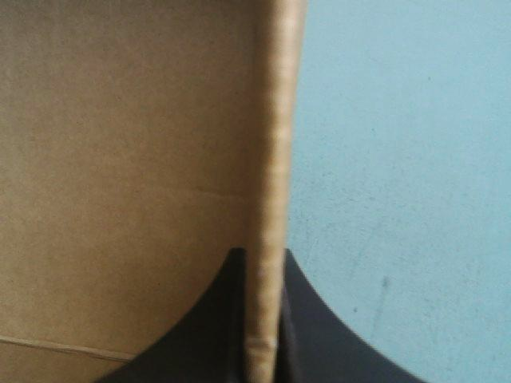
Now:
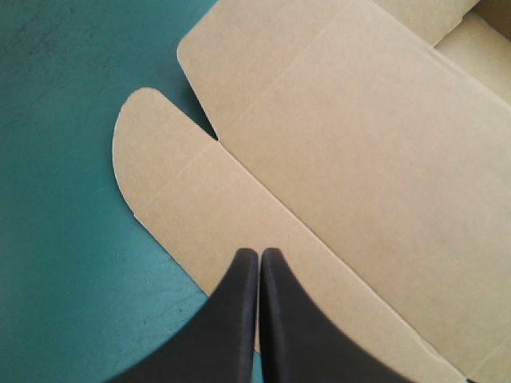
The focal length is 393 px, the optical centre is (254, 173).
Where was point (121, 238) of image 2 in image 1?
out of view
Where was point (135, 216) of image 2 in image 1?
out of view
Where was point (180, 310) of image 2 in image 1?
out of view
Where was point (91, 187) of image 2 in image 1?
out of view
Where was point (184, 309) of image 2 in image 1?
out of view
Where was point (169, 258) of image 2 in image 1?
out of view
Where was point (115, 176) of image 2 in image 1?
out of view
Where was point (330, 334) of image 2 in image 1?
on the gripper
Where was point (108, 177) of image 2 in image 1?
out of view
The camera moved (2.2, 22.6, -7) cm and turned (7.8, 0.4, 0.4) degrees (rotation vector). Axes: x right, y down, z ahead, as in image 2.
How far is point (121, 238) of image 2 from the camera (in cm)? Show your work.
Same point in image 1: out of view, so can't triangulate
Estimated depth ≈ 33.6 cm
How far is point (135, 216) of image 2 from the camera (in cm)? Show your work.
Same point in image 1: out of view, so can't triangulate
Estimated depth ≈ 34.4 cm
